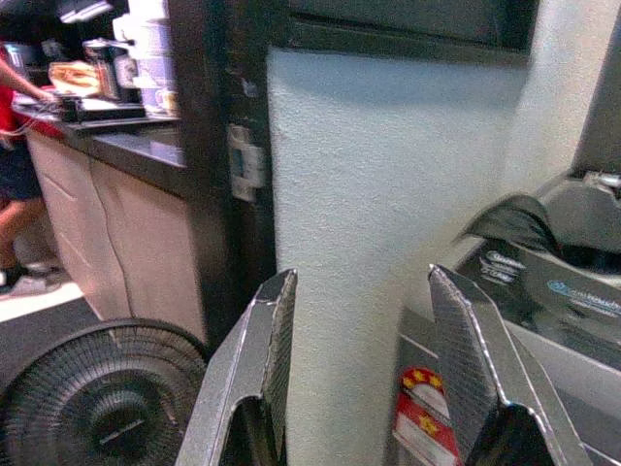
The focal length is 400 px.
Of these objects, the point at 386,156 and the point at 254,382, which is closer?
the point at 254,382

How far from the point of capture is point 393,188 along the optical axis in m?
0.53

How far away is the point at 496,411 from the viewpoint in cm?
6.8

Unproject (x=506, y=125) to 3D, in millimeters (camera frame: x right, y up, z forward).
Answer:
(347, 195, 714)

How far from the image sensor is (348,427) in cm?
63.9

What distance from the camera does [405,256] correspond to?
23.85 inches

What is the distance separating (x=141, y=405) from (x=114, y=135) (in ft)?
1.95

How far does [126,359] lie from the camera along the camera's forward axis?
0.63 m

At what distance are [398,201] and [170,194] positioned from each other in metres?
0.42

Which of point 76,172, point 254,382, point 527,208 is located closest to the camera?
point 254,382

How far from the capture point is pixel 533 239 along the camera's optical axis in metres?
0.41

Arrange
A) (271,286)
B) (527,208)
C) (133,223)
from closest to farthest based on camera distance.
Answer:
(271,286) < (527,208) < (133,223)

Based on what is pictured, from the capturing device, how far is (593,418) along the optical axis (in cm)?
28.0

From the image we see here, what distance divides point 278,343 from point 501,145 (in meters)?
0.76

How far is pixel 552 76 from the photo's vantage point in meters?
0.76

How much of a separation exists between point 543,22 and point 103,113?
3.112 ft

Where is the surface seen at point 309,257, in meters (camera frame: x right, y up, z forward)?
(-0.006, -0.027, 0.458)

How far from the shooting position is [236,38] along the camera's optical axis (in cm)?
33.5

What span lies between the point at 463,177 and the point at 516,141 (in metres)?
0.20

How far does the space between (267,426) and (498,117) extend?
0.73 meters

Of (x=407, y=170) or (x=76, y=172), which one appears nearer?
(x=407, y=170)

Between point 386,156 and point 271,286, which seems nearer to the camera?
point 271,286

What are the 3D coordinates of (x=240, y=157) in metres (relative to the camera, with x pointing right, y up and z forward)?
(-0.072, 0.075, 0.391)
